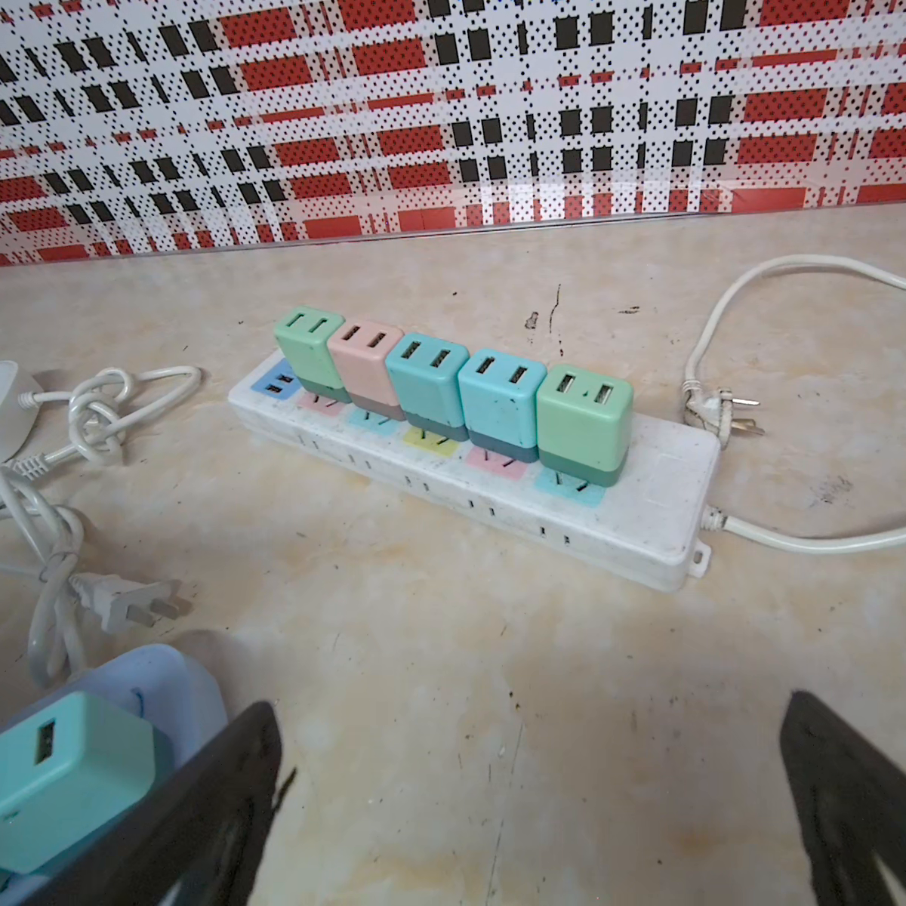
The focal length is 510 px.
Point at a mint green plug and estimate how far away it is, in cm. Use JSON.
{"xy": [583, 401], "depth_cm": 22.2}
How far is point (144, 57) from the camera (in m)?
0.489
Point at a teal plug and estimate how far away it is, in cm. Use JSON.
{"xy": [64, 771], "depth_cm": 14.7}
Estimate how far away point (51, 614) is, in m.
0.247
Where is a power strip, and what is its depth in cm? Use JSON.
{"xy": [628, 526], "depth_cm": 23.3}
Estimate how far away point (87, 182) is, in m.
0.578
